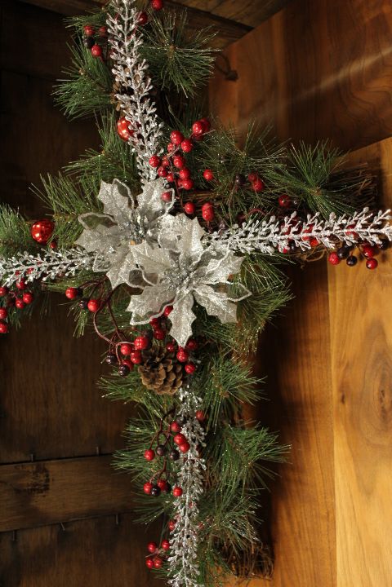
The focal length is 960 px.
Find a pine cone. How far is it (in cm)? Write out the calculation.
Location: (161, 372)
Edge pixels: (149, 352), (175, 392)
Span in the image = √((175 − 149)² + (392 − 352)²) = 48 px
Physical span ≈ 5.1 cm
Distance from the camera = focal length × physical span ÷ span in the image = 960 × 5.1 ÷ 48 = 102.0 cm
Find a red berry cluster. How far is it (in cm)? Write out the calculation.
Location: (166, 452)
Edge pixels: (156, 496), (174, 420)
Span in the image = √((174 − 156)² + (496 − 420)²) = 78 px
Physical span ≈ 8.7 cm
Distance from the camera = focal length × physical span ÷ span in the image = 960 × 8.7 ÷ 78 = 107.1 cm
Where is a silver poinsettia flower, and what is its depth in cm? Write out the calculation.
Location: (184, 278)
Edge pixels: (131, 252), (238, 301)
Span in the image = √((238 − 131)² + (301 − 252)²) = 118 px
Physical span ≈ 11.8 cm
Distance from the camera = focal length × physical span ÷ span in the image = 960 × 11.8 ÷ 118 = 96.0 cm
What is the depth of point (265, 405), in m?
1.187
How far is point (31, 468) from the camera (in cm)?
119.4
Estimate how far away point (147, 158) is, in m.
0.998
